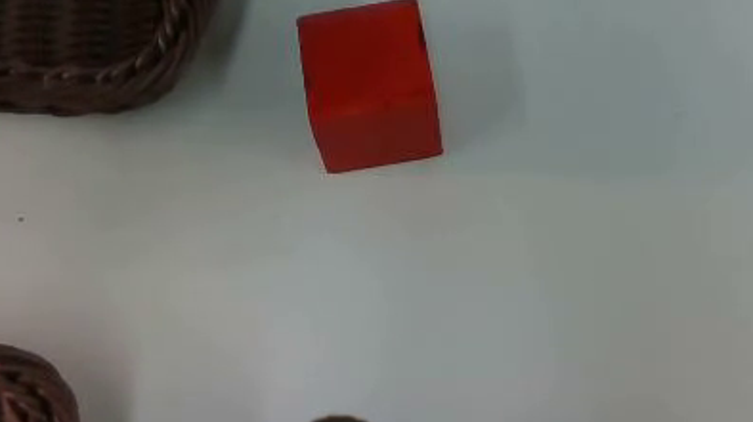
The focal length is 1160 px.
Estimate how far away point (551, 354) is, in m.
0.444
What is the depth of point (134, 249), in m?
0.477
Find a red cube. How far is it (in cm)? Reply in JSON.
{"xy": [367, 84], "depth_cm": 44.6}
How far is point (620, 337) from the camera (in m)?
0.445
